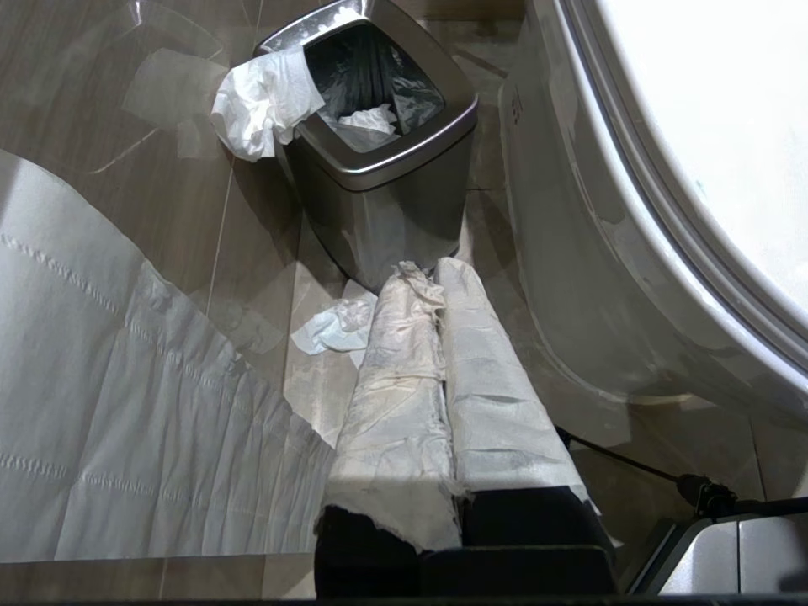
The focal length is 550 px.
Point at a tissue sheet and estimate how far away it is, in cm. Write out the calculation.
Location: (68, 430)
Edge pixels: (85, 202), (85, 558)
Size in the image = 558 - 202 = 356 px
True size ≈ 11.3 cm
Depth = focal length * true size / size in the image = 550 * 11.3 / 356 = 17.5 cm
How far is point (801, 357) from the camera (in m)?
0.29
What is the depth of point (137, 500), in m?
0.21
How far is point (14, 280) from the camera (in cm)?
14.7
